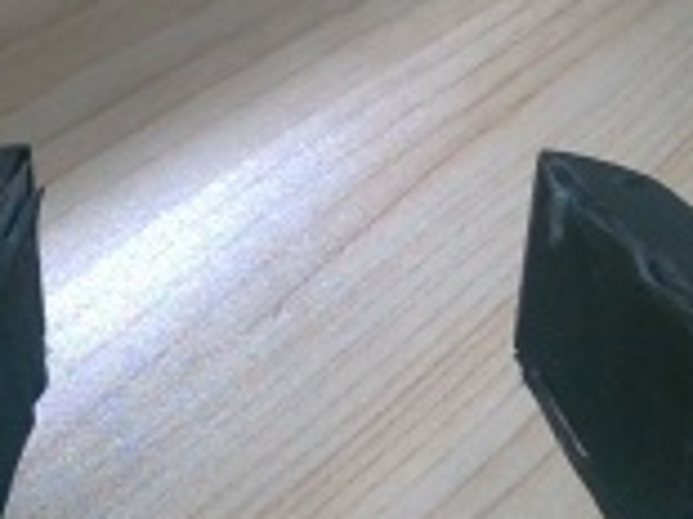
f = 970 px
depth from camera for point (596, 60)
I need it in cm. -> 21.5
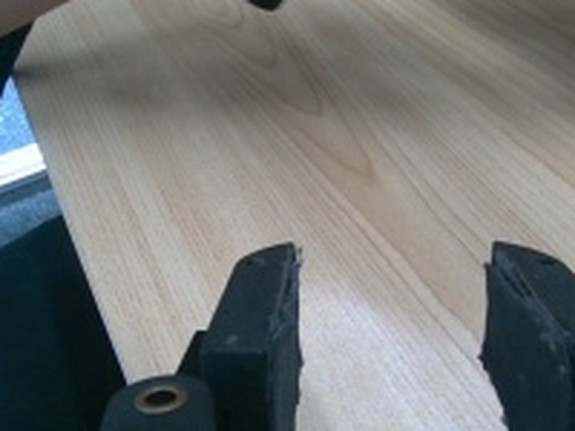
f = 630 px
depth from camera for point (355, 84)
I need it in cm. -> 25.9
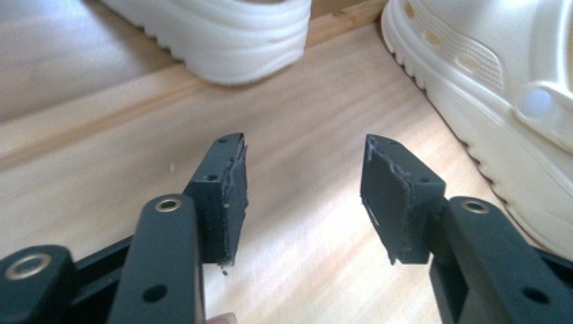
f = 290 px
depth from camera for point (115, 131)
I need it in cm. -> 17.2
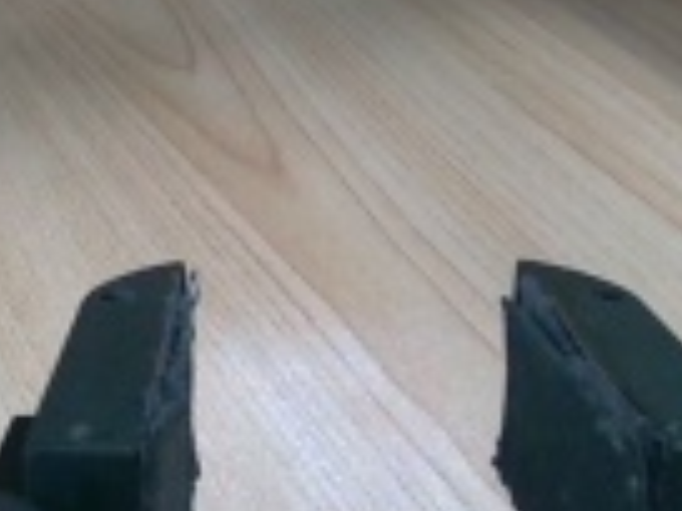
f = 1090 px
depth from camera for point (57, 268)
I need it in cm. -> 21.1
